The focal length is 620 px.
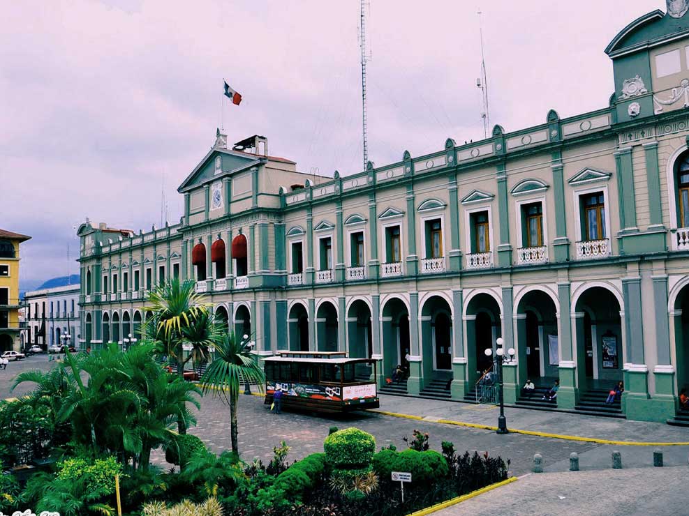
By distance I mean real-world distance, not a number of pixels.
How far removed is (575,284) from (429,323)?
814cm

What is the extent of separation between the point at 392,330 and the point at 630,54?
17.9 meters

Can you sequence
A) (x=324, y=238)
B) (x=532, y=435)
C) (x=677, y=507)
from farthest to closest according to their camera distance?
(x=324, y=238) > (x=532, y=435) > (x=677, y=507)

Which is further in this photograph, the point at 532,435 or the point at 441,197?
the point at 441,197

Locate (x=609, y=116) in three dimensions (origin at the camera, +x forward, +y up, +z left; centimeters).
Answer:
(2289, 530, -987)

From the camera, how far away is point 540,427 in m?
21.2

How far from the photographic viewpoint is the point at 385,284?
31328 millimetres

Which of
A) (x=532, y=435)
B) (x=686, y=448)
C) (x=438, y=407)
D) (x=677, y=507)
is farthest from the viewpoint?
(x=438, y=407)

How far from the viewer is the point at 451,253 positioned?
2821cm

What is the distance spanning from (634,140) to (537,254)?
5805mm

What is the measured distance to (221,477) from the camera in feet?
41.1

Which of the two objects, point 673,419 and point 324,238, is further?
point 324,238

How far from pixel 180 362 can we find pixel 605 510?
1110 cm

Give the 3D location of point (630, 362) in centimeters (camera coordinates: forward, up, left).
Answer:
(2175, -371, -1016)

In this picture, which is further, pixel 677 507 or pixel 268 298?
pixel 268 298

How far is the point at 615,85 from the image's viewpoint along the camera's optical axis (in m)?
22.3

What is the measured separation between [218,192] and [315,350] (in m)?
13.3

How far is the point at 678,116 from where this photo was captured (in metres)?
20.5

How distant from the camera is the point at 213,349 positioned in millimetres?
18448

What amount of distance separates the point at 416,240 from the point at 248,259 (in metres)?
12.8

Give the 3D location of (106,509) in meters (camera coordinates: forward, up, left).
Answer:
(10.87, -4.29, 4.05)

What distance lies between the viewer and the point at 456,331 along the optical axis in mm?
27812

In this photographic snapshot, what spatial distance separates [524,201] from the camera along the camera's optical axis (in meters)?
25.6
